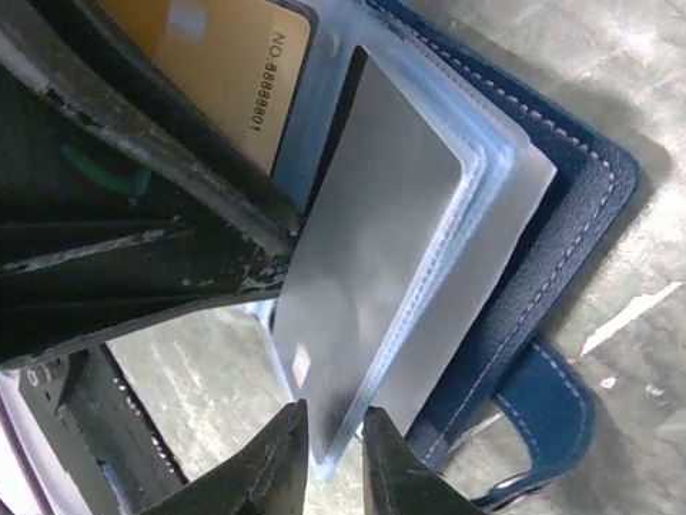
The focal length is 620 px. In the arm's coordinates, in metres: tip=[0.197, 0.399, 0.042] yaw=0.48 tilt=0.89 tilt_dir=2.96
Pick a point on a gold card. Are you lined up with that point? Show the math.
Gold card: at (226, 46)
Going straight down, the gripper lands at: (332, 417)
Offset right in the image ≈ -0.034 m
Offset up in the image ≈ 0.083 m
Image right, in the arm's axes = (cos(yaw), sin(yaw)) = (cos(0.48), sin(0.48)) = (0.887, 0.462)
Image up, in the arm's axes = (-sin(yaw), cos(yaw)) = (-0.462, 0.887)
Move = offset right · image right + offset up · image up = -0.034 · (0.887, 0.462) + 0.083 · (-0.462, 0.887) = (-0.069, 0.058) m
New position = tip + move = (0.197, 0.399) + (-0.069, 0.058) = (0.128, 0.457) m
Length of the move = √((-0.069)² + 0.058²) = 0.090 m
Lined up (within 0.02 m)? 0.090 ≥ 0.02, so no
